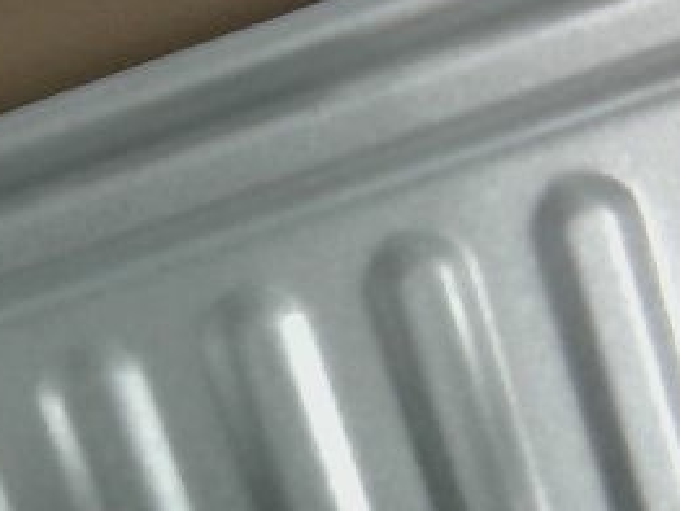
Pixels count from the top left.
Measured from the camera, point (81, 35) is 5.4 inches away.
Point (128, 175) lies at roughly 5.4 inches from the camera.
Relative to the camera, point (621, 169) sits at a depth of 5.7 inches.
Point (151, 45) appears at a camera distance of 5.5 inches.
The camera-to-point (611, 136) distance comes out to 5.7 inches.
